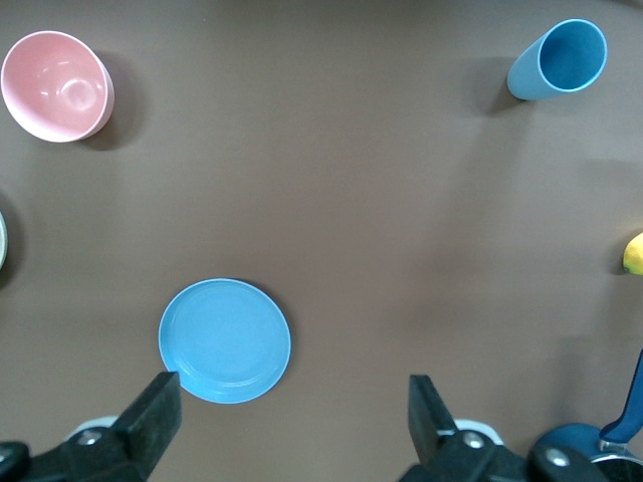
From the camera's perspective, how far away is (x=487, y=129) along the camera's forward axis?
54.8cm

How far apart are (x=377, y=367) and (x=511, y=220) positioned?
11.82 inches

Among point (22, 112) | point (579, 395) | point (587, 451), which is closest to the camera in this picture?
point (22, 112)

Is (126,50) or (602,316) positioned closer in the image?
(126,50)

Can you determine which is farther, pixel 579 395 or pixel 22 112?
pixel 579 395

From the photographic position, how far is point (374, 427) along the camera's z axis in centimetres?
62.3

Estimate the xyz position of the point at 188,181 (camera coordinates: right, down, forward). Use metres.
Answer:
(-0.197, -0.089, 0.564)

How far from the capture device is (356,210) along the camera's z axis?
56.8cm

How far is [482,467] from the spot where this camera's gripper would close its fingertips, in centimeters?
8.6

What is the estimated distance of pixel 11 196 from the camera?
57.0cm

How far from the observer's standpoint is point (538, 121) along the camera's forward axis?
54.6 centimetres

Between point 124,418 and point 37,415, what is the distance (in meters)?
0.690

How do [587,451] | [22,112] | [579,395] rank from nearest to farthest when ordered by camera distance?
[22,112], [587,451], [579,395]

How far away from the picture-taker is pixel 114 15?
52.9 cm

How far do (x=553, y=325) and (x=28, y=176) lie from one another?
81.8 centimetres

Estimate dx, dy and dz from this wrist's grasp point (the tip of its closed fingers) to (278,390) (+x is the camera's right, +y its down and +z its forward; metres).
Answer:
(-0.061, 0.174, 0.450)

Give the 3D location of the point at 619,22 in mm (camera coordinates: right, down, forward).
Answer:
(401, -299, 525)

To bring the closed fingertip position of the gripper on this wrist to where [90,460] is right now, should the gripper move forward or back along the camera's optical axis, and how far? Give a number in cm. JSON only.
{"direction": "back", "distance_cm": 6.8}

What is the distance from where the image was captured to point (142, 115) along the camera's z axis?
1.804ft

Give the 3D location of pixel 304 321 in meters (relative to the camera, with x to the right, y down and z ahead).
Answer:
(-0.029, 0.121, 0.596)

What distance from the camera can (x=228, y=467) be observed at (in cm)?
63.7

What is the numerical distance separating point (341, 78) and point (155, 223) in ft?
1.118

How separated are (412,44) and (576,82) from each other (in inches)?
8.36

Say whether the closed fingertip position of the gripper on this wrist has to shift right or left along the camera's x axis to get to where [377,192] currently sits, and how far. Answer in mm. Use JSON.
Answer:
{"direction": "right", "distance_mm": 88}

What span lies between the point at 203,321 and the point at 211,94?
334 mm

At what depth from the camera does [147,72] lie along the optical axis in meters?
0.540
